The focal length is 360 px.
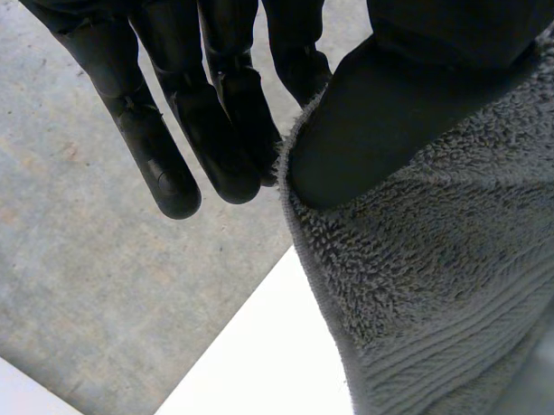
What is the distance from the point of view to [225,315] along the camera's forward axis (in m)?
0.66

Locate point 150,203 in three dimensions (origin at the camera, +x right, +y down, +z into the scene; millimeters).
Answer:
(-228, -7, 641)

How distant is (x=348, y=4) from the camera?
0.74m

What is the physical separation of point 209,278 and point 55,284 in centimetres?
25.9

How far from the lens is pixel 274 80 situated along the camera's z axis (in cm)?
69.7

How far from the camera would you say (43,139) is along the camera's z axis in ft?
1.99

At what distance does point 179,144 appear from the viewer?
656 millimetres

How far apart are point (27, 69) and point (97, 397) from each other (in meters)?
0.58

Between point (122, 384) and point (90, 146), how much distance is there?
1.390 feet

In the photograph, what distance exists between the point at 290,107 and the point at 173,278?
1.298 feet

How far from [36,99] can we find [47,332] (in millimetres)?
398

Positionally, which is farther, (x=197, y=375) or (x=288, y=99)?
(x=288, y=99)

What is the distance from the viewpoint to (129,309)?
630 mm

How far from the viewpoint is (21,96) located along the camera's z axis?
0.60m

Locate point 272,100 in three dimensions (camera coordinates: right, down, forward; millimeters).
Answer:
(-9, -209, 696)

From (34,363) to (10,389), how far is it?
5.6cm

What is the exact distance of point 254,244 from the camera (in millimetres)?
681

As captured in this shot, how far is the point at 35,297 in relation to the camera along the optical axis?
0.60 m

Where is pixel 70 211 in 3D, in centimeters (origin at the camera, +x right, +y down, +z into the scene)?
(-35.8, 0.6, 61.2)
